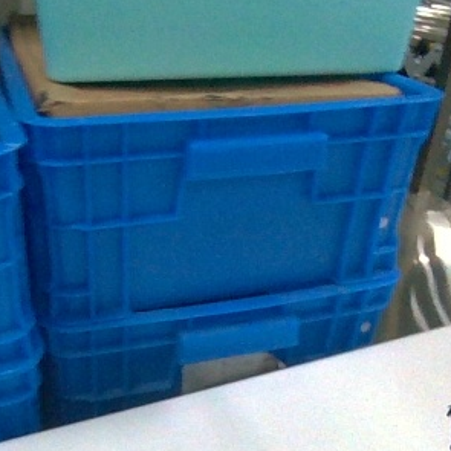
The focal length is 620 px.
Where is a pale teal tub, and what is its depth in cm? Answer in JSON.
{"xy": [135, 3], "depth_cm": 44.1}
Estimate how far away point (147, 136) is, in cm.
40.3
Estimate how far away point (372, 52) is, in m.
0.492
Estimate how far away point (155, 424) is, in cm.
44.4
